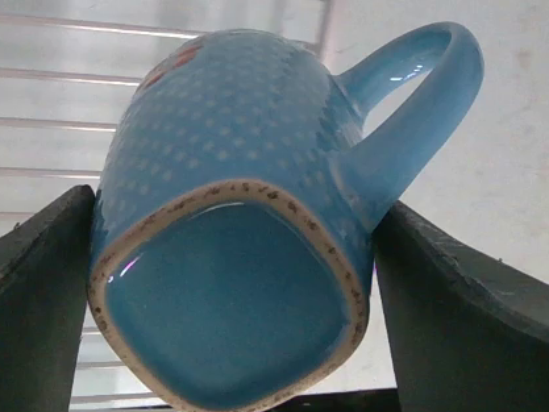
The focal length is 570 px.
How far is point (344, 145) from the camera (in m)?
0.129
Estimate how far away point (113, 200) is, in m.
0.121
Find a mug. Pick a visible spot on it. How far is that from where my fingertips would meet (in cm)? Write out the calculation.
Where the fingertips would meet: pixel (243, 206), depth ≈ 14.9 cm
Mug: pixel (248, 192), depth ≈ 10.7 cm
Forward = object depth − fingertip depth = 10.7 − 14.9 = -4.2 cm
Right of the fingertips ≈ 0.1 cm
Down from the fingertips ≈ -0.8 cm
Total distance = √(forward² + right² + down²) = √((-4.2)² + 0.1² + (-0.8)²) = 4.3 cm
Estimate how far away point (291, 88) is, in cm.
13.0
